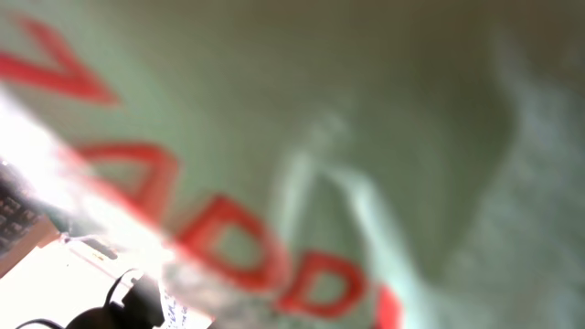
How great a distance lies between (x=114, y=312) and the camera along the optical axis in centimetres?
37.4
